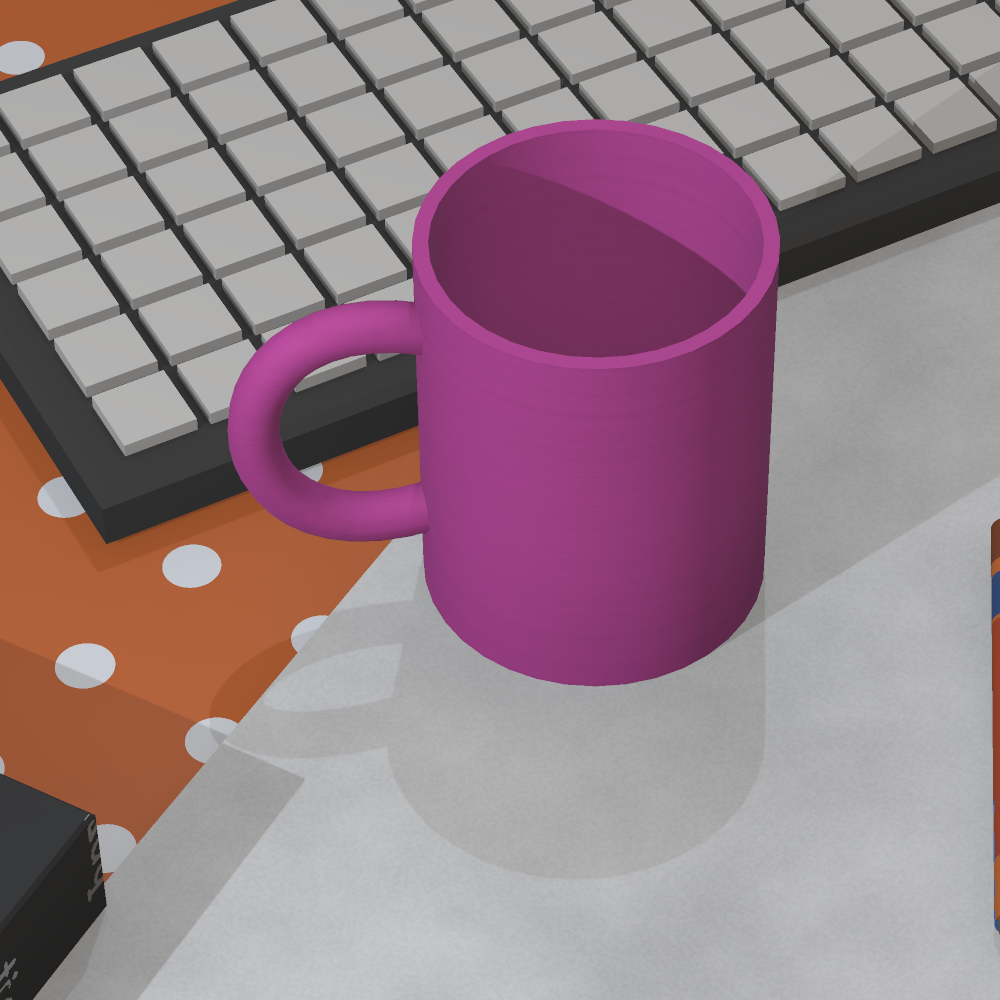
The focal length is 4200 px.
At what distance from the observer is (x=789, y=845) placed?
30.93 inches

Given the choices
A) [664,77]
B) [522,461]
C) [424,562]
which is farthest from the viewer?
[664,77]

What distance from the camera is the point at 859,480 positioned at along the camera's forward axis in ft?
2.792

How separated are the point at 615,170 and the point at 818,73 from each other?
12.6 cm

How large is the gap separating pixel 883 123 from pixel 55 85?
18.0 cm

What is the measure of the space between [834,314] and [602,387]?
0.141m

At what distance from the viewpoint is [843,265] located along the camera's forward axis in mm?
895

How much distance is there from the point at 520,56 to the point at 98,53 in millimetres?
93

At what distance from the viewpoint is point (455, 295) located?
80.7 cm

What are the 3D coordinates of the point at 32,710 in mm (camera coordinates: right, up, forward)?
(-90, -41, 814)

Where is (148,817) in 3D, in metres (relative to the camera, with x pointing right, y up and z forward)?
(-0.066, -0.060, 0.795)

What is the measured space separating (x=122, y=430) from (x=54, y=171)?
3.17 inches

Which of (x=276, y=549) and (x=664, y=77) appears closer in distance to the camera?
(x=276, y=549)

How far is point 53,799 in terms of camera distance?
2.491ft

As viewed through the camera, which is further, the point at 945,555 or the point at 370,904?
the point at 945,555

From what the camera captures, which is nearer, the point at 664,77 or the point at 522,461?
the point at 522,461

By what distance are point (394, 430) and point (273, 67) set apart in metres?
0.103

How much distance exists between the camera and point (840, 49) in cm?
92.5

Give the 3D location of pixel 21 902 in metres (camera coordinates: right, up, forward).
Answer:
(-0.085, -0.071, 0.744)

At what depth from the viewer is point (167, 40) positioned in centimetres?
92.7

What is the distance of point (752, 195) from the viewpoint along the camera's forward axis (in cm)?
78.3

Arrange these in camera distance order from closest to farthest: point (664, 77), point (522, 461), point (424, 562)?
point (522, 461) < point (424, 562) < point (664, 77)

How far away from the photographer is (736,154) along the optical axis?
2.956ft
